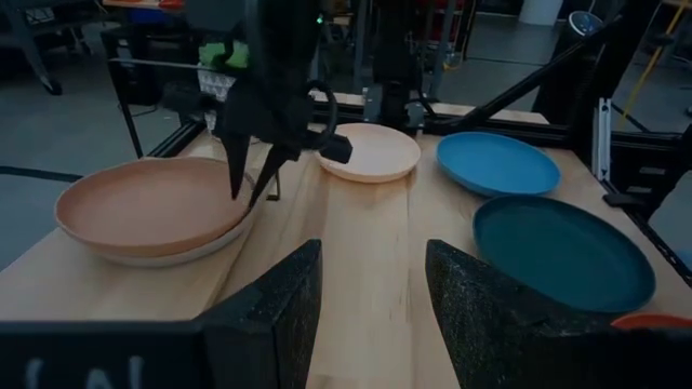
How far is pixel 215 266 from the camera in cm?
33.7

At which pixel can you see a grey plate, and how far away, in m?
(164, 260), 0.316 m

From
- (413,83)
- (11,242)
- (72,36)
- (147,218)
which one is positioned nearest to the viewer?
(147,218)

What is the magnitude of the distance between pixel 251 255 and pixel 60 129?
2886 millimetres

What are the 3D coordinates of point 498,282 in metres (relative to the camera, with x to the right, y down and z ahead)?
(0.033, 0.019, 0.076)

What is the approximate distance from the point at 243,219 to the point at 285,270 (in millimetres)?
296

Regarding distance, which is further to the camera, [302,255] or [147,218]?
[147,218]

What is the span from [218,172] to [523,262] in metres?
0.396

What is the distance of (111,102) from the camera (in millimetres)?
2915

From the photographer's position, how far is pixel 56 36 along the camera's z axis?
339.1cm

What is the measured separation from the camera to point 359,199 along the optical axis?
523 millimetres

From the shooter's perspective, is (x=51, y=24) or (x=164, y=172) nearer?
(x=164, y=172)

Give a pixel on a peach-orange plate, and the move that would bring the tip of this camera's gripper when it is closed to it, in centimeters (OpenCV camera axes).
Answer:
[147, 205], offset (-24.5, -1.0, 29.7)

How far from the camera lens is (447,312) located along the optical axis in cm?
9.0

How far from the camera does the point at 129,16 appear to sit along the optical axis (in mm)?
2812

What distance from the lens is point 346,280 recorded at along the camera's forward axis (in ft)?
1.291

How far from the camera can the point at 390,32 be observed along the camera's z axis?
23.55 inches

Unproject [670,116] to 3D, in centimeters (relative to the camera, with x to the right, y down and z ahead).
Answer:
(276.4, -70.1, 297.1)

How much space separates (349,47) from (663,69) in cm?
403.8
